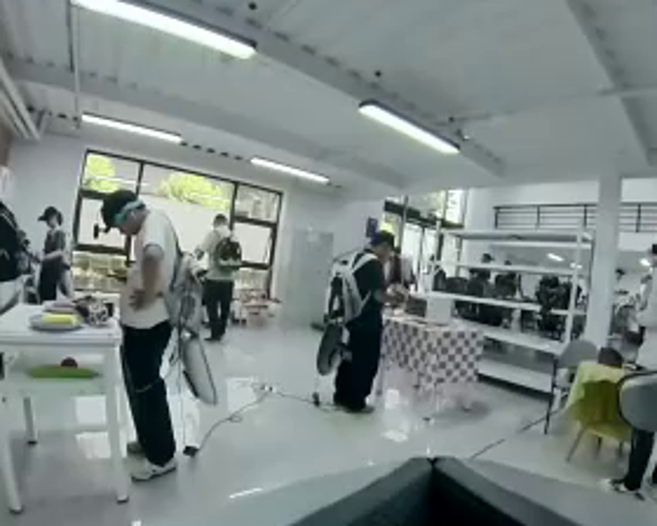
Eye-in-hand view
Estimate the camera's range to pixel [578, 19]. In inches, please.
Around 56.8 in
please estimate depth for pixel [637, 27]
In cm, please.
Around 142.1 cm
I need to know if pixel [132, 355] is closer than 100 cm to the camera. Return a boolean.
False
